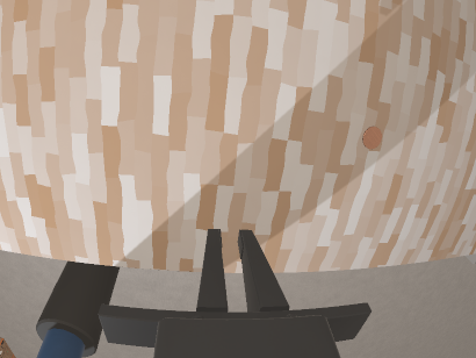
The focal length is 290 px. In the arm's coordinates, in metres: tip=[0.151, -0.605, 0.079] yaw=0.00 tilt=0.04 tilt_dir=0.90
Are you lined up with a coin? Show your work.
Coin: pixel (372, 137)
Spot straight below the gripper: (216, 169)
Error right in the image ≈ 0.144 m
Error up in the image ≈ 0.040 m
Image right, in the arm's axes = (cos(yaw), sin(yaw)) = (cos(0.00), sin(0.00)) = (1.000, 0.000)
Image up, in the arm's axes = (-sin(yaw), cos(yaw)) = (0.000, 1.000)
Move = error right × image right + error up × image up = 0.144 × (1.000, 0.000) + 0.040 × (0.000, 1.000) = (0.144, 0.040) m
New position = tip + move = (0.151, -0.605) + (0.144, 0.040) = (0.295, -0.565) m
Length of the move = √(0.144² + 0.040²) = 0.149 m
Lined up (within 0.02 m)? 0.149 ≥ 0.02, so no
